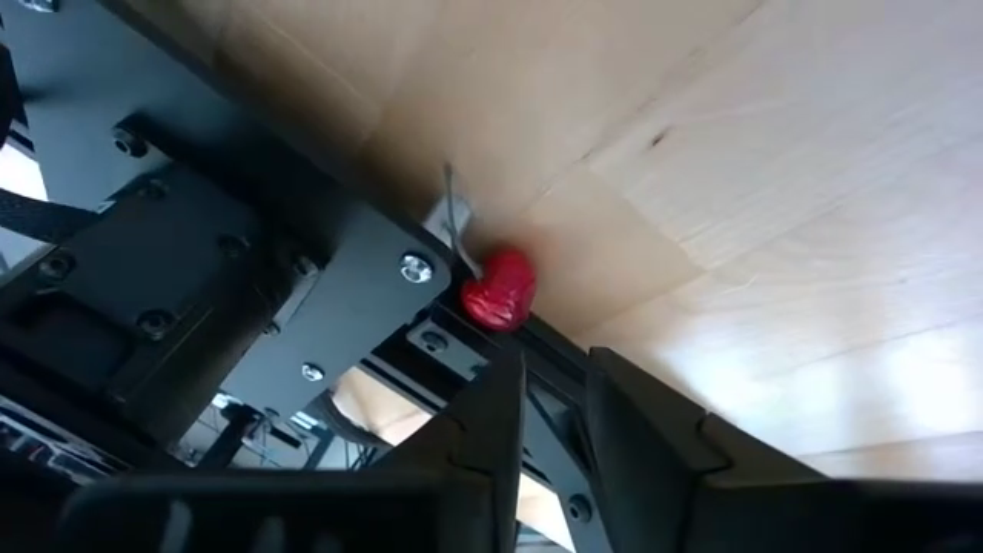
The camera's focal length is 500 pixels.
### My fingers vs the red berry at (499, 289): how far apart, left to right?
0.4 inches to the left

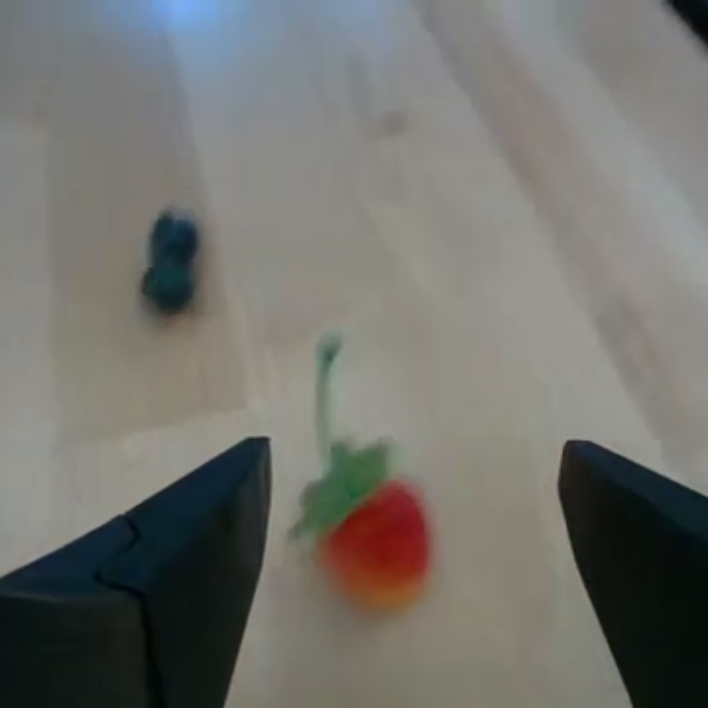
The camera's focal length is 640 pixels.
### My fingers vs the red strawberry at (376, 545): how far apart, left to right?
0.2 inches to the left

